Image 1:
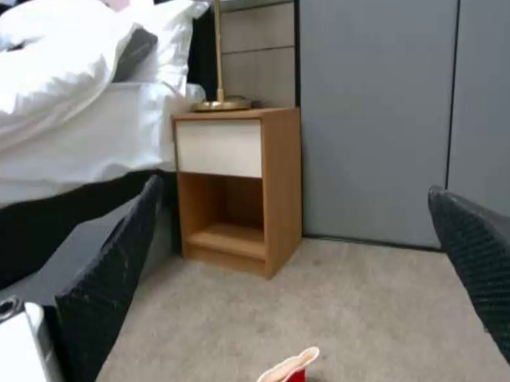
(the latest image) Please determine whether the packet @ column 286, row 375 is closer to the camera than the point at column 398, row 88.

Yes.

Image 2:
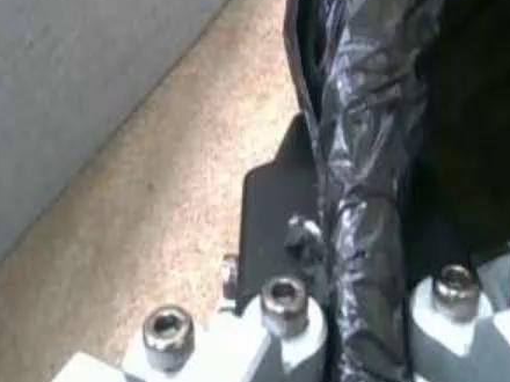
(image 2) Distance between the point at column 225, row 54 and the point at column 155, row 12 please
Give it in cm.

7.9

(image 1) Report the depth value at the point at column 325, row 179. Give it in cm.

127.2

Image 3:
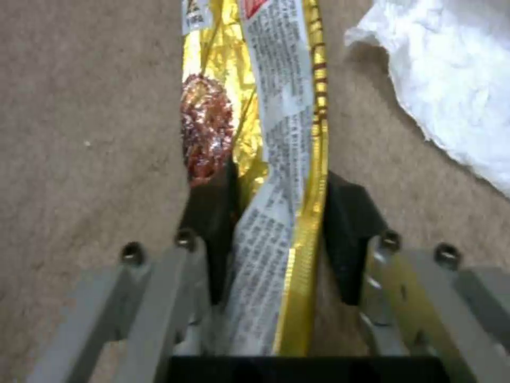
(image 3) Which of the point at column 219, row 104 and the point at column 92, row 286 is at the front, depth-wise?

point at column 92, row 286

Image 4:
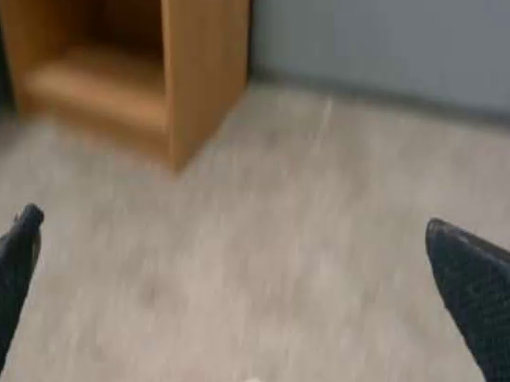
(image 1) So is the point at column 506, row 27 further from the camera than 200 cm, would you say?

No.

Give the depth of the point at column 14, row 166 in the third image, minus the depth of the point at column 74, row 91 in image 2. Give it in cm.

-34.8

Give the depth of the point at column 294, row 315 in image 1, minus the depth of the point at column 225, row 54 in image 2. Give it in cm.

27.9

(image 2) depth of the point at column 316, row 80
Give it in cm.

11.9

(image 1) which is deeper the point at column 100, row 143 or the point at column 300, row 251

point at column 300, row 251

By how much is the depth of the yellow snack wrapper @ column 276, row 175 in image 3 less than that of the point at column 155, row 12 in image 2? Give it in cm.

41.5

